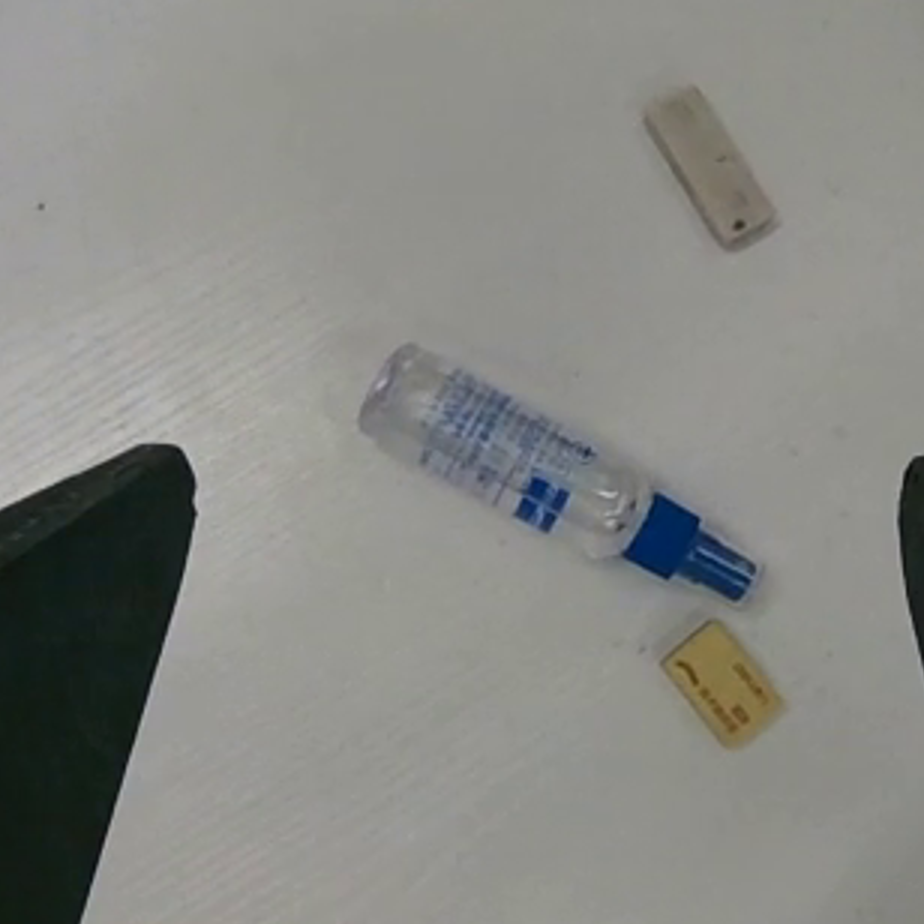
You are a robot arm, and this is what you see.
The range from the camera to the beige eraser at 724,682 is 35.2 cm.
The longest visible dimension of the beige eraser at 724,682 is 3.5 cm.
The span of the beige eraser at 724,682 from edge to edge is 2.3 cm.
